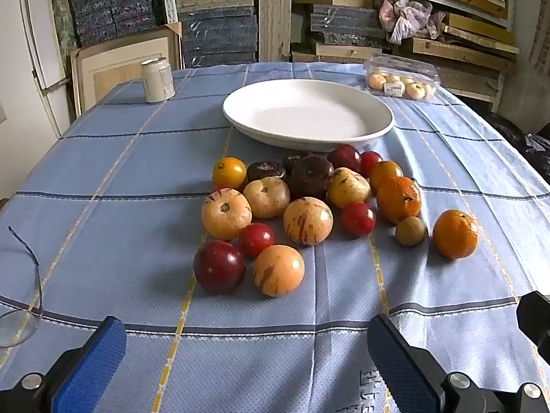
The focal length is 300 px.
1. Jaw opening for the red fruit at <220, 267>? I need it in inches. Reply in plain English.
Best guess: 1.5 inches.
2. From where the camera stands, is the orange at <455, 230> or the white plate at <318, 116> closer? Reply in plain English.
Pretty sure it's the orange.
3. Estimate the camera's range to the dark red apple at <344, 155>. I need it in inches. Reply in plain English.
The depth is 12.4 inches.
